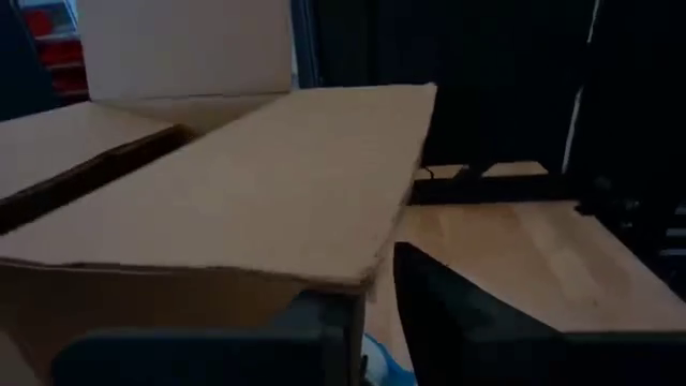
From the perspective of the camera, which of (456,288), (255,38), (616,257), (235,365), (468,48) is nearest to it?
(235,365)

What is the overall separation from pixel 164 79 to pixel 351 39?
24.19 inches

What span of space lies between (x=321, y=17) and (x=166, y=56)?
618 mm

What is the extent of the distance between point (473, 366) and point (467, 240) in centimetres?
52.4

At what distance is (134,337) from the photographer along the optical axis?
0.034 m

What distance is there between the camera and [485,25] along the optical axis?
2.433 feet

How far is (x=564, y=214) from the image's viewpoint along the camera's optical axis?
0.582 meters

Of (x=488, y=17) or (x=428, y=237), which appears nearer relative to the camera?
(x=428, y=237)

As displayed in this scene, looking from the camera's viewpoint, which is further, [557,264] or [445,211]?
[445,211]

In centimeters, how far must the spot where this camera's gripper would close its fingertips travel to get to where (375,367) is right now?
23.5

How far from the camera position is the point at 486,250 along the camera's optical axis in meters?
0.520

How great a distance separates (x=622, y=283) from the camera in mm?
432

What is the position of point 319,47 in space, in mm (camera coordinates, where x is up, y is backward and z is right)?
(359, -837, -62)

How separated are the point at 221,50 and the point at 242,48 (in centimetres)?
1.8

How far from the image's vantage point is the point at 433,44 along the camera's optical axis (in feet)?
2.530

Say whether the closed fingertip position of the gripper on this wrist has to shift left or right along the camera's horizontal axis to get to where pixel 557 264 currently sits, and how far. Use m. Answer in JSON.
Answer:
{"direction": "right", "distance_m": 0.283}

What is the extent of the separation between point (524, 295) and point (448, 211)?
8.84 inches

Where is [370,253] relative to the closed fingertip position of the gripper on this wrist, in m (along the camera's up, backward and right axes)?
(0.006, 0.028, -0.004)

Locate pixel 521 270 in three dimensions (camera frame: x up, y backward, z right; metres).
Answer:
(-0.102, -0.472, 0.240)

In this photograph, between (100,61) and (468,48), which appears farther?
(468,48)

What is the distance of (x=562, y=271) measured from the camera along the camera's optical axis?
0.461 meters

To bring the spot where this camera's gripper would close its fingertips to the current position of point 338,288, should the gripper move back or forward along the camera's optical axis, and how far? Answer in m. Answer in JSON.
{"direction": "back", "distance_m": 0.039}

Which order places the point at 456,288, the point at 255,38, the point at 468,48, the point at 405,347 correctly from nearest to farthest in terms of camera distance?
the point at 456,288 → the point at 255,38 → the point at 405,347 → the point at 468,48

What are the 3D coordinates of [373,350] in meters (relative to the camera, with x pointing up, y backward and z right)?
(-0.143, -0.323, 0.026)

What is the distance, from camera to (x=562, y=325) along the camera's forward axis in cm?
38.6

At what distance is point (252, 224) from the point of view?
9.9 centimetres

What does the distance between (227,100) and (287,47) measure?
0.205 feet
